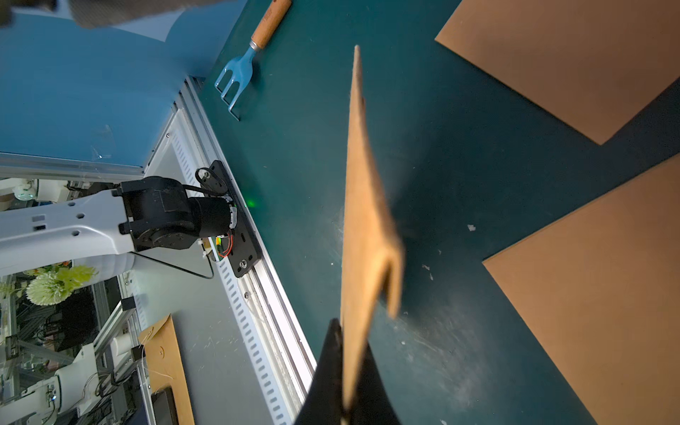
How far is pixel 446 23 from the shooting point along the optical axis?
0.819 feet

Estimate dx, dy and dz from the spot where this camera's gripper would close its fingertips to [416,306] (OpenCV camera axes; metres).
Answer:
(0.082, 0.058, 0.164)

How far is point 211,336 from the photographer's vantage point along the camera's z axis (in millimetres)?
457

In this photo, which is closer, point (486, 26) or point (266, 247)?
point (486, 26)

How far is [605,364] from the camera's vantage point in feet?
0.598

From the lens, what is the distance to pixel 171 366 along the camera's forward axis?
0.527 meters

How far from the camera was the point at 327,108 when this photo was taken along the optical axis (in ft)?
1.075

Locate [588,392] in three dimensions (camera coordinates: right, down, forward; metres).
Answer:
(0.193, 0.142, 0.187)

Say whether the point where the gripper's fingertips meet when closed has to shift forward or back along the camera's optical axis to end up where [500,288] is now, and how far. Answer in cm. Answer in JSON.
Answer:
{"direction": "forward", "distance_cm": 12.5}

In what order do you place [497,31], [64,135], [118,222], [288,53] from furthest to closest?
[64,135] → [288,53] → [118,222] → [497,31]

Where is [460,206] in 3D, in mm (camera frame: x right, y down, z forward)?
(120, 7, 238)

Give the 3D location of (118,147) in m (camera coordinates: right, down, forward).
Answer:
(-0.522, -0.111, 0.558)

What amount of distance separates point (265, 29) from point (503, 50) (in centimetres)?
33.3

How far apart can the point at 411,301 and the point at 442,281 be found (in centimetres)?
4.0

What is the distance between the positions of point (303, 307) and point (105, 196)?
27.6 centimetres

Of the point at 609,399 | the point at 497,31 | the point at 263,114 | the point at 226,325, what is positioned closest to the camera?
the point at 609,399

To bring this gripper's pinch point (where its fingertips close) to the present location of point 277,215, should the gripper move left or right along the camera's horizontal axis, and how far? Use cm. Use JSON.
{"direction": "left", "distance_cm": 10.0}

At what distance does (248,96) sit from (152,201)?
8.74 inches

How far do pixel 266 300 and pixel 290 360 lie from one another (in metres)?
0.090

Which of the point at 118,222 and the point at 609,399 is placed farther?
the point at 118,222

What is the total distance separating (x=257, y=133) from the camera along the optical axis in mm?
405

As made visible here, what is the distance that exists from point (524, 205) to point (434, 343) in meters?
0.154

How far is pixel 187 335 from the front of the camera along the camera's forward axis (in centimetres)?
50.1

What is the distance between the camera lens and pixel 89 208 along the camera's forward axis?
0.268 metres

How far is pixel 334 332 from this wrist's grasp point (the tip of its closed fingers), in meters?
0.007

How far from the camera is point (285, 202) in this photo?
1.198 ft

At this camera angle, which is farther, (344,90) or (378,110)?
(344,90)
